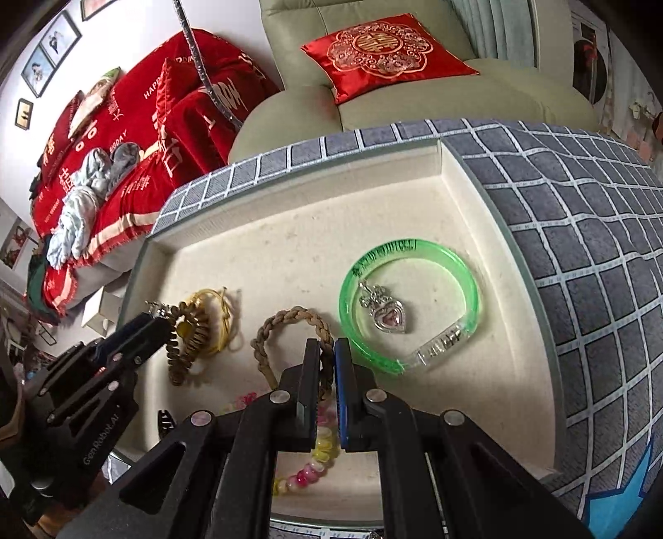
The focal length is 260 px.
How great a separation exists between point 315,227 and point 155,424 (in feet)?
0.676

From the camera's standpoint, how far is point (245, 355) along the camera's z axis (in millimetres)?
153

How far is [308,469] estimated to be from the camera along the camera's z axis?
106mm

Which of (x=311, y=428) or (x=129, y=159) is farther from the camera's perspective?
(x=129, y=159)

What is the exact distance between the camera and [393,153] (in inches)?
6.35

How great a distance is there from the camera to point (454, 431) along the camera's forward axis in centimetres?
5.6

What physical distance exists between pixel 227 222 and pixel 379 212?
132 millimetres

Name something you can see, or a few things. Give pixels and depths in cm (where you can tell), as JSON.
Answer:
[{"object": "pink-and-yellow bead bracelet", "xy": [311, 464]}, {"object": "small black clip", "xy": [165, 419], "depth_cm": 13.6}, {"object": "braided brown rope bracelet", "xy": [286, 321]}, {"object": "grey checked cloth", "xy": [601, 249]}, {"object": "green bangle", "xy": [410, 305]}]

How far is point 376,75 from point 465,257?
610mm

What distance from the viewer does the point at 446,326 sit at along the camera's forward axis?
0.410ft

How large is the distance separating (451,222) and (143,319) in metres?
0.220

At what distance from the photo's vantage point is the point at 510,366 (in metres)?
0.102

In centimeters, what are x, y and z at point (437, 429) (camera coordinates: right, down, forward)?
(3.4, 4.4, 6.2)

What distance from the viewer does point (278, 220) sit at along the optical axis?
0.203 metres

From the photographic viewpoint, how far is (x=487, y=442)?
4.9 cm

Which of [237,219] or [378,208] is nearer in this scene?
[378,208]

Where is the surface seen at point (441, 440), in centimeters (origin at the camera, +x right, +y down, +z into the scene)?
(3.3, 4.5, 5.7)

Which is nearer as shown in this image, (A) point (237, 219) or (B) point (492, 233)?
(B) point (492, 233)
